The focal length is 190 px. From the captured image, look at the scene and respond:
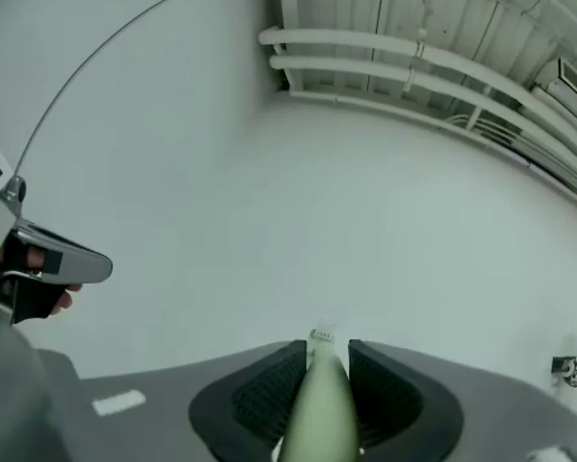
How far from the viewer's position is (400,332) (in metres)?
0.575

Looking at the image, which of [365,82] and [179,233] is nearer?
[179,233]

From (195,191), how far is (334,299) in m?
0.874

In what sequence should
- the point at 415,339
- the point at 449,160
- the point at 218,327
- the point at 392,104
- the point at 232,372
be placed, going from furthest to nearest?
1. the point at 392,104
2. the point at 449,160
3. the point at 218,327
4. the point at 415,339
5. the point at 232,372

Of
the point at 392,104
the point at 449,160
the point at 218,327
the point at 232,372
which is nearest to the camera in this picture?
the point at 232,372

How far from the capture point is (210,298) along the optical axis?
78.6 centimetres

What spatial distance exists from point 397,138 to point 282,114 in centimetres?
79.1

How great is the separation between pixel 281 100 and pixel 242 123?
405mm

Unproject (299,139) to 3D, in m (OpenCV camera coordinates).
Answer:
(0.052, -0.551, 1.110)

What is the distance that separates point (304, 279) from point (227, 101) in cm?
105.7

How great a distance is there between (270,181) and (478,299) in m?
1.157

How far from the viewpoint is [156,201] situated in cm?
76.8

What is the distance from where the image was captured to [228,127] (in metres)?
1.087

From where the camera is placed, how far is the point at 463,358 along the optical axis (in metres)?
0.457

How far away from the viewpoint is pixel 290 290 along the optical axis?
2.420 ft

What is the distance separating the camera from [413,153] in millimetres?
935

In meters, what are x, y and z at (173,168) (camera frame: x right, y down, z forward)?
(-0.523, -0.282, 0.820)

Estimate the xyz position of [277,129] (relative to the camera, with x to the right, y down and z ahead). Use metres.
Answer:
(-0.085, -0.654, 1.187)

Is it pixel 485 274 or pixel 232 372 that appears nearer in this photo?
pixel 232 372

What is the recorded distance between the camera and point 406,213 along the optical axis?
78.3 cm

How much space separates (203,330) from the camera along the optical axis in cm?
73.0

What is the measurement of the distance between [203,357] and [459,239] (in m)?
1.263

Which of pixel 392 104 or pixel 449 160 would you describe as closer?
pixel 449 160
